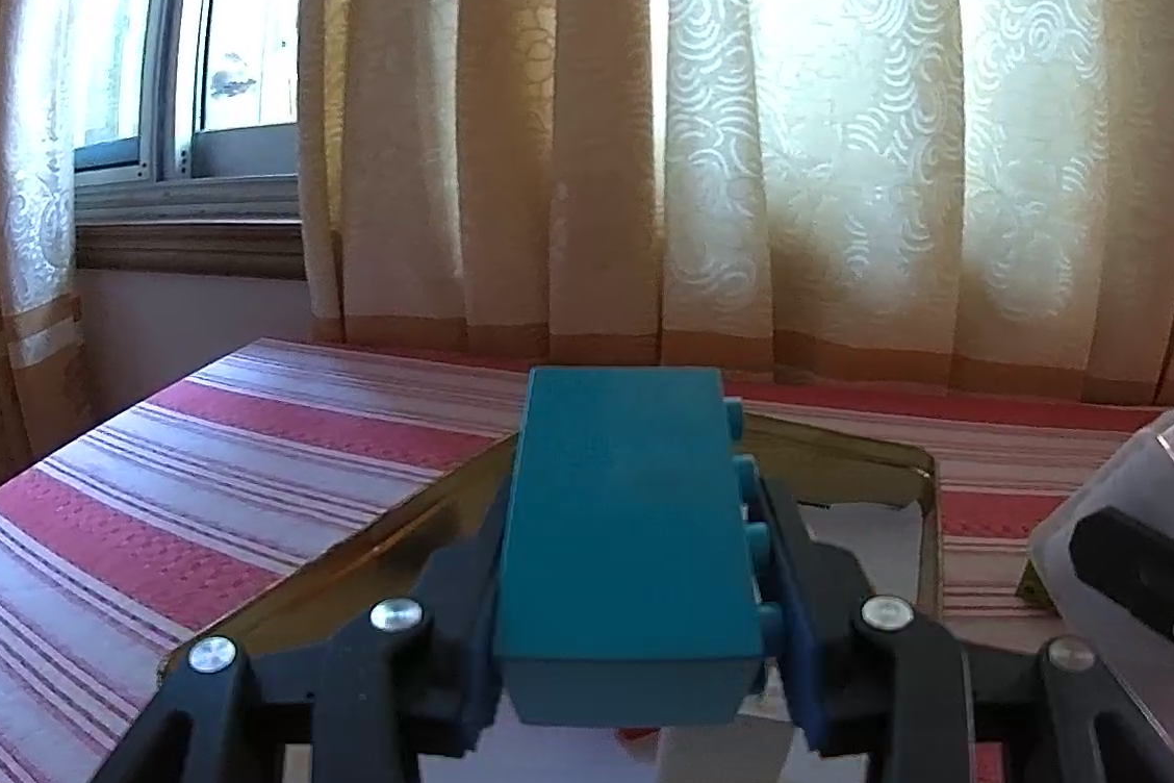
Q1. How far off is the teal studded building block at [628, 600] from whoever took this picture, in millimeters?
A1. Depth: 85 mm.

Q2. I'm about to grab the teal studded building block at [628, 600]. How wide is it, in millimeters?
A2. Something like 37 mm.

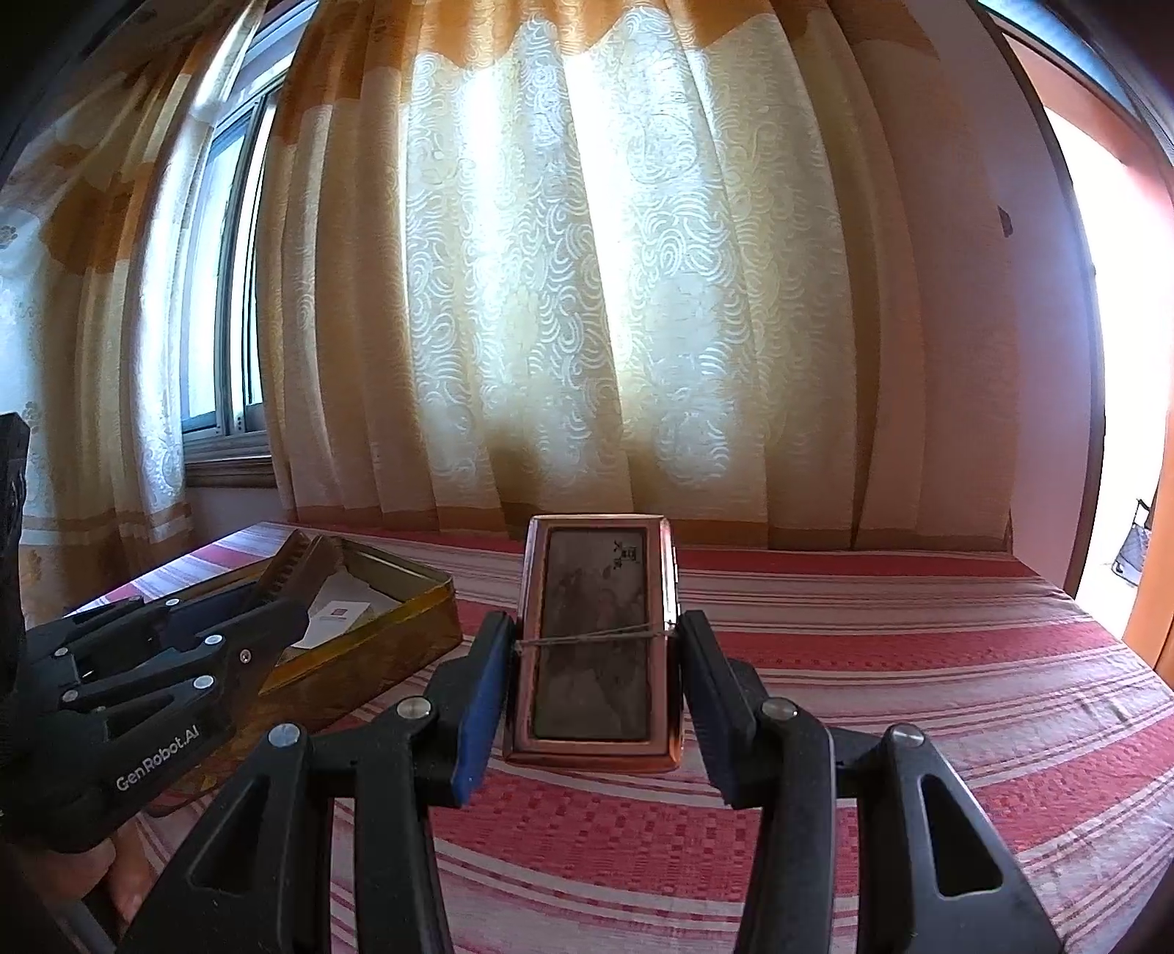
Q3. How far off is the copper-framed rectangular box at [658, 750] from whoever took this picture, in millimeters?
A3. Depth: 91 mm.

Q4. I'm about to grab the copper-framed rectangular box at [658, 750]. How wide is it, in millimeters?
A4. Something like 38 mm.

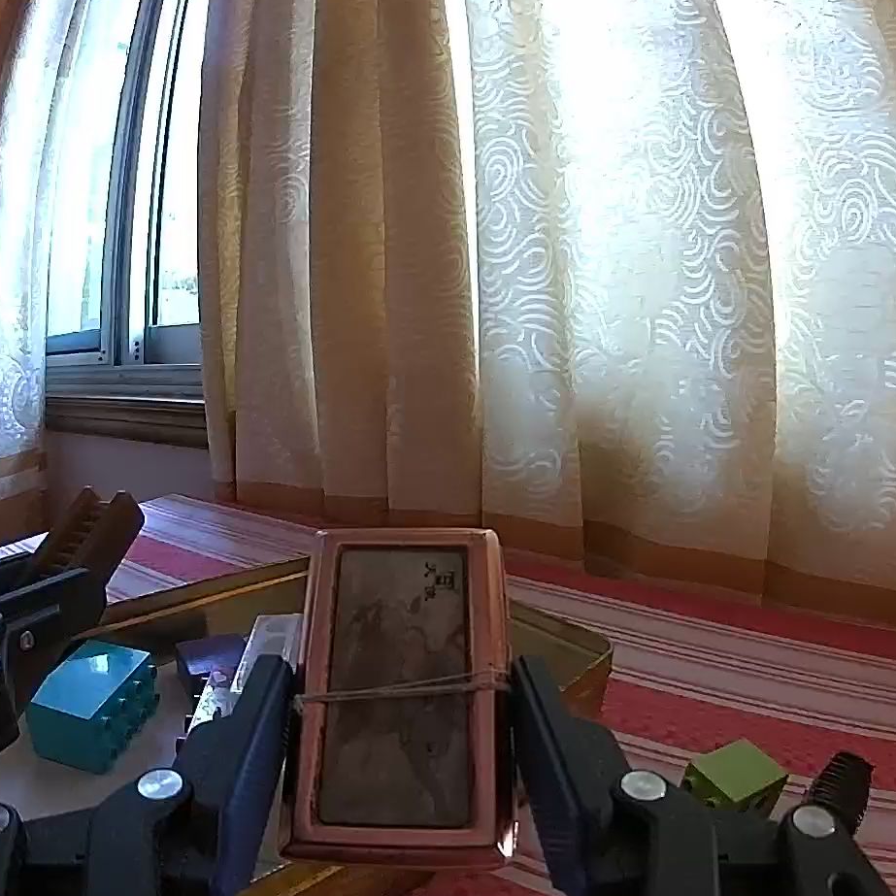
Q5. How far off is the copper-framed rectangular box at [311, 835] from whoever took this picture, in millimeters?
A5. Depth: 92 mm.

